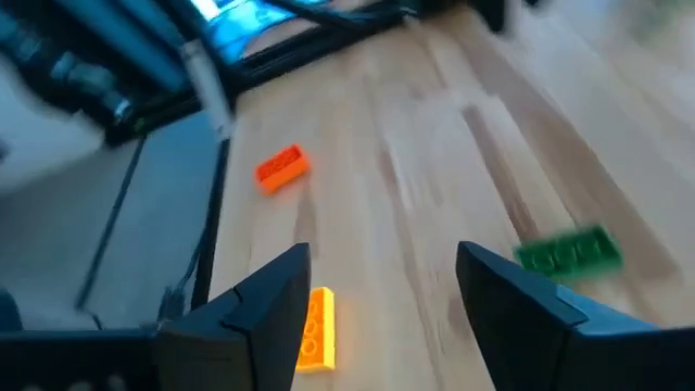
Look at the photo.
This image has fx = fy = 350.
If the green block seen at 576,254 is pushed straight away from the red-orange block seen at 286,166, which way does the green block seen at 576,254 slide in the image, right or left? right
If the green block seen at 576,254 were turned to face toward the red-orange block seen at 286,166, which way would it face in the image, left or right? left
